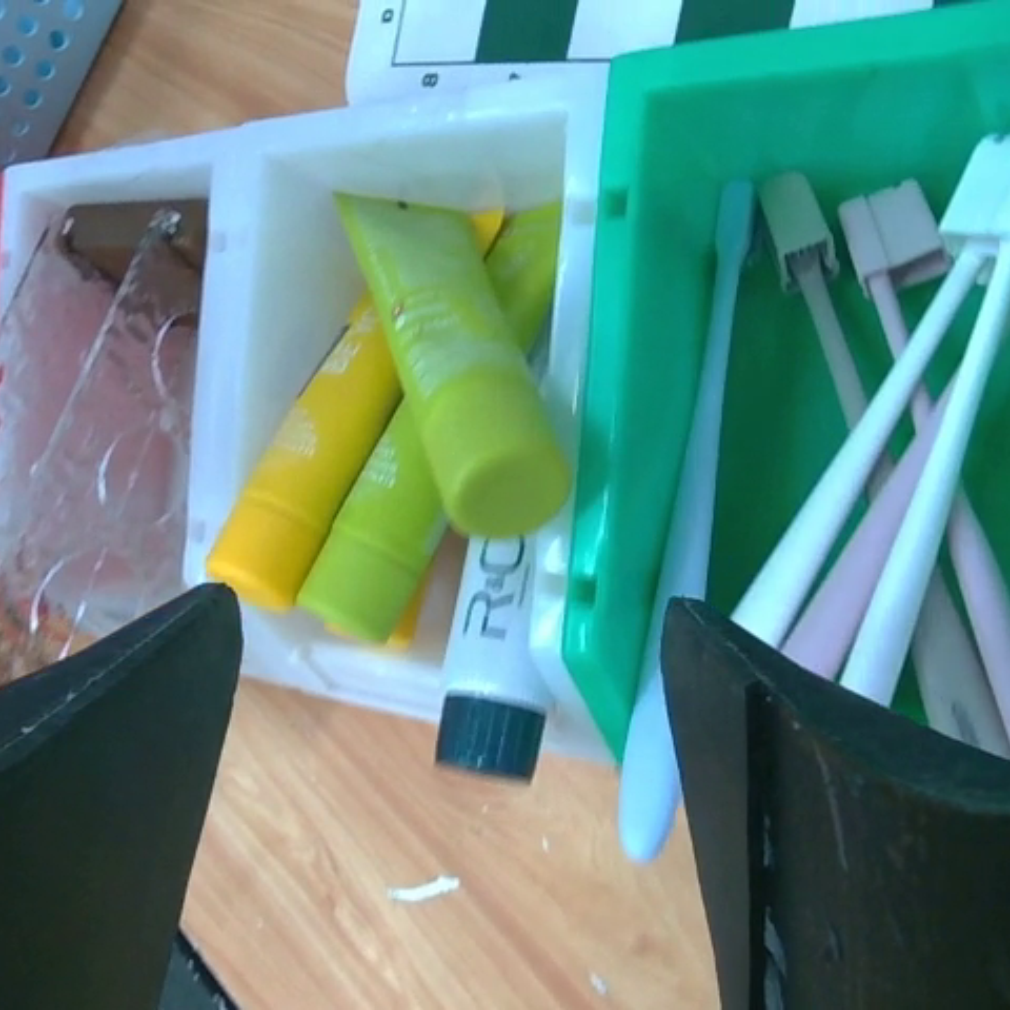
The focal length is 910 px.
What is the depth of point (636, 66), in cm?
20.4
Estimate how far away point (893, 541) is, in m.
0.20
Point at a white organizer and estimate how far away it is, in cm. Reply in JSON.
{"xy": [495, 146], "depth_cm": 24.3}
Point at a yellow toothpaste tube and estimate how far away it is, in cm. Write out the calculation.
Location: (310, 463)
Endpoints: (277, 432), (357, 474)
Apparent size = √((357 − 277)² + (474 − 432)²) = 90 px
Real size ≈ 2.8 cm
Distance from the camera = focal length × real size / apparent size = 910 × 2.8 / 90 = 28.3 cm
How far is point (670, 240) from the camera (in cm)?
22.2
